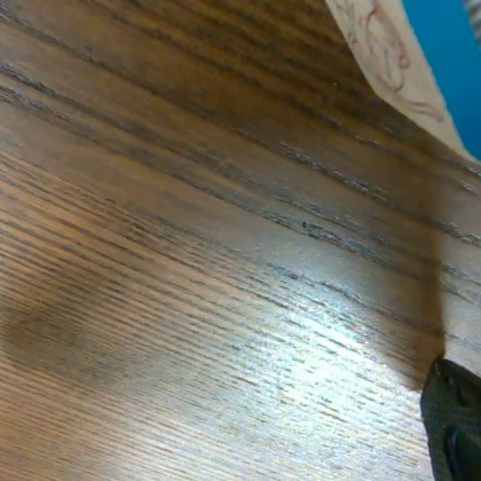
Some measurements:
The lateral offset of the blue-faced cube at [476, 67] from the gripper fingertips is 27 mm right.
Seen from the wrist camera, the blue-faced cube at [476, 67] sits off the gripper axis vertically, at 69 mm up.
